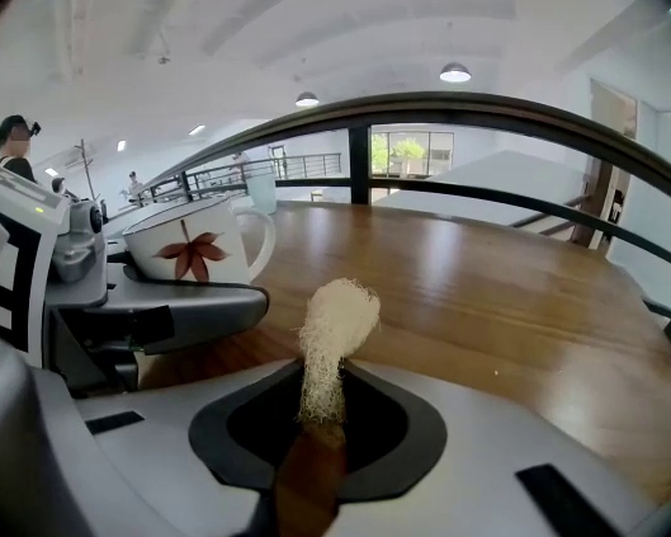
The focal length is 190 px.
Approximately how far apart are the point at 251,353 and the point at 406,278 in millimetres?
170

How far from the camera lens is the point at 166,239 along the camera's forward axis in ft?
0.256

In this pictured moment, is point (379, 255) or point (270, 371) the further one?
point (379, 255)

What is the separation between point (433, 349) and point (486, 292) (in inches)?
4.25

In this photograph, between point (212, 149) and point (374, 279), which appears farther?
point (212, 149)

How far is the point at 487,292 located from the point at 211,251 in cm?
24.9

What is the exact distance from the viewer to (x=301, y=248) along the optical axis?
293mm

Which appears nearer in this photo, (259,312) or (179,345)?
(179,345)

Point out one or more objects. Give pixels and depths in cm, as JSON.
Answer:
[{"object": "cup", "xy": [190, 249], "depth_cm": 8.7}]

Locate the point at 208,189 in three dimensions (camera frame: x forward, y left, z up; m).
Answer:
(1.004, 0.784, 0.489)

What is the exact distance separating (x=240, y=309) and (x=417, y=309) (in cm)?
14.5

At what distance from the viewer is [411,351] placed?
0.128 meters

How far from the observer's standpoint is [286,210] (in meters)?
0.517

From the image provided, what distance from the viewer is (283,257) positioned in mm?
271

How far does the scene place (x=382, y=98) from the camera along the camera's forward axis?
38.1 centimetres

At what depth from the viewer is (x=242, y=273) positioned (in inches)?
4.66

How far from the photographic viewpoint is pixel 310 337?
0.105 m

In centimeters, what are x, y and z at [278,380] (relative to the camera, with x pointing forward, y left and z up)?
(7.9, 2.6, -5.1)
